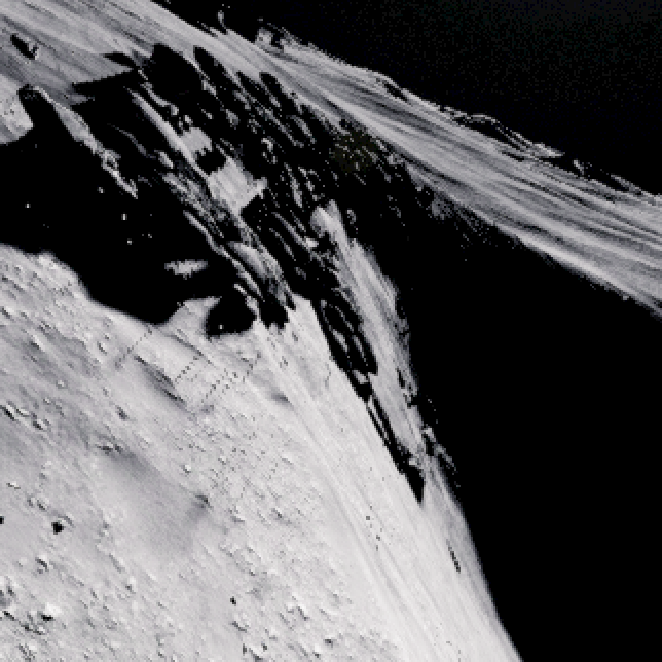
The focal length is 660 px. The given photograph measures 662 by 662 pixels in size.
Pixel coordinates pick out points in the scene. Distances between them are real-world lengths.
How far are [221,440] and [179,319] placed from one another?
1862mm

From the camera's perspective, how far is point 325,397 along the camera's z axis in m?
11.3

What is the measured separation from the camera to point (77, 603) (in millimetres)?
3658

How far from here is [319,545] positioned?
6.01m

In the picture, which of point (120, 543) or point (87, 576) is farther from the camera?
point (120, 543)

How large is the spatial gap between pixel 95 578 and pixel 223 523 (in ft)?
4.56

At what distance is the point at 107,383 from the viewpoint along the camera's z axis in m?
5.24

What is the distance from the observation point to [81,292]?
5.97 meters

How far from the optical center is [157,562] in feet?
14.2

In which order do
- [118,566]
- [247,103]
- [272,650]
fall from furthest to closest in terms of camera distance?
[247,103] → [272,650] → [118,566]

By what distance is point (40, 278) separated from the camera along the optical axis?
18.3 feet

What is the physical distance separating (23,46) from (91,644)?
8788 mm

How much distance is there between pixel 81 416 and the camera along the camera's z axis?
4717 millimetres

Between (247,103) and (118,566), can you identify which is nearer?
(118,566)

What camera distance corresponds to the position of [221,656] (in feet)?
13.8

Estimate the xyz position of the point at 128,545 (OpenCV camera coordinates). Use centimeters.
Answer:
(-129, 133, 423)

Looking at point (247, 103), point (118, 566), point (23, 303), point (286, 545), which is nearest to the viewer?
point (118, 566)

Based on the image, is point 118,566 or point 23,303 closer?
point 118,566

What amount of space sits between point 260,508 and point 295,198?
13.1 m

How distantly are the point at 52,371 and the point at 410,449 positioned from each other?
14811mm

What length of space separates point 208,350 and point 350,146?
1071 inches

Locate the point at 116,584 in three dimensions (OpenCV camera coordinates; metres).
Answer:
(-1.27, 1.46, 3.95)

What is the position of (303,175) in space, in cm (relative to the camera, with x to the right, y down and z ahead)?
(-94, -494, 2024)
